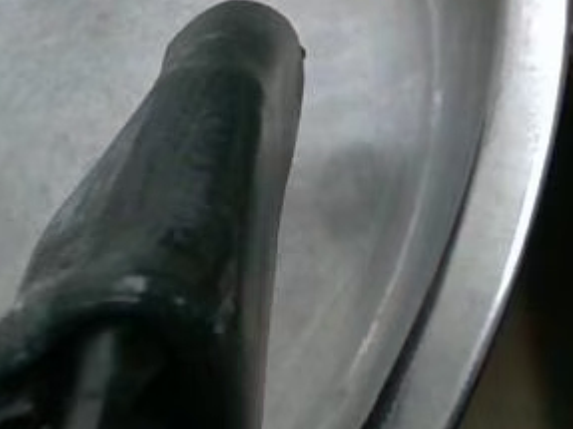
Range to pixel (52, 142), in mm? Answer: 149 millimetres
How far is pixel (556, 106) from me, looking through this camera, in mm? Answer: 65 millimetres
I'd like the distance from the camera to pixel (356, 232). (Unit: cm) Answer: 10.7 centimetres
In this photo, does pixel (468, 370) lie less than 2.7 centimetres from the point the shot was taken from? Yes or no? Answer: no
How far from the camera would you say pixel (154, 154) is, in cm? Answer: 6.6 centimetres
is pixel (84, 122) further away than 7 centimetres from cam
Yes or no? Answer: yes
